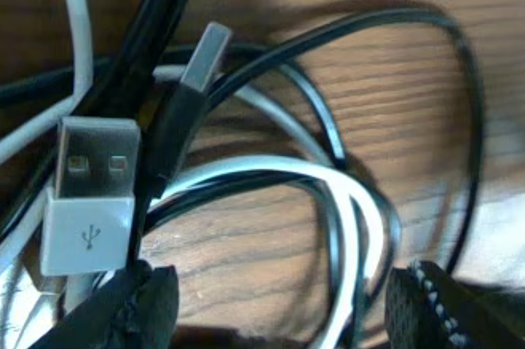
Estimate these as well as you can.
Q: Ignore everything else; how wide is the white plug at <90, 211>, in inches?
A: Approx. 0.6in
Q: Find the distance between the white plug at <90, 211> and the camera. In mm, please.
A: Approx. 91mm
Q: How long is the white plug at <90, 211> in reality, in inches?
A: Approx. 1.1in
